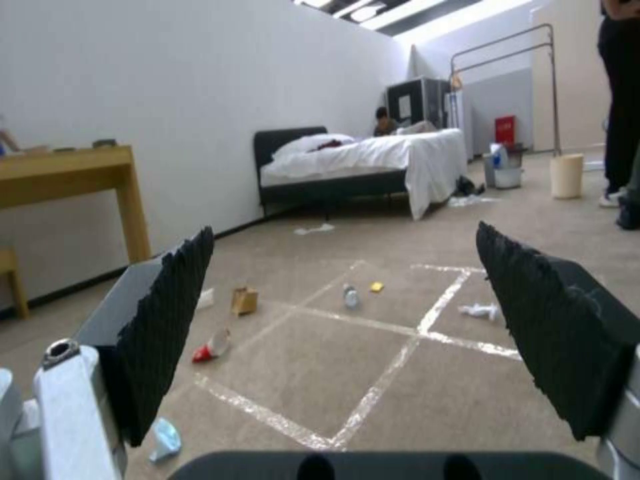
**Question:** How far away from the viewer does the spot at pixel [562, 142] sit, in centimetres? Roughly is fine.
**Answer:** 557

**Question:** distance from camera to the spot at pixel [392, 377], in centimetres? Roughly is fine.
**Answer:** 98

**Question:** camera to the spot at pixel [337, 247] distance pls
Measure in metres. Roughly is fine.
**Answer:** 2.40

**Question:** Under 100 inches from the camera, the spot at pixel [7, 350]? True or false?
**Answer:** true

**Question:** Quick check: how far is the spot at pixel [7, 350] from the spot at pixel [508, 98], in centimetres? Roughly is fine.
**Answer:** 735

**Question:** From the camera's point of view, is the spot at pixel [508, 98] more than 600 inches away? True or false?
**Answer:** false

